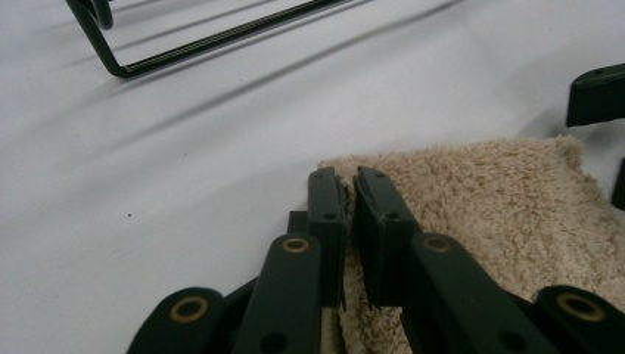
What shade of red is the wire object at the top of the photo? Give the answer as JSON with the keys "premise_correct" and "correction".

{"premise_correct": false, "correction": "The wire object is black, not red."}

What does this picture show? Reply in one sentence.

A black robotic gripper is positioned at a fuzzy cloth on a white surface, with part of a black wire object at the top and dark objects at the right edge.

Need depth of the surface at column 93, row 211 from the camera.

10.1 centimeters

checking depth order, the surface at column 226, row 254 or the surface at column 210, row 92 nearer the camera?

the surface at column 226, row 254

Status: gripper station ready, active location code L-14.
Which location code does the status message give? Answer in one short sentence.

The active location code is L-14.

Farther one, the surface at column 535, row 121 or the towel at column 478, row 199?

the surface at column 535, row 121

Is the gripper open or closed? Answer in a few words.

Nearly closed.

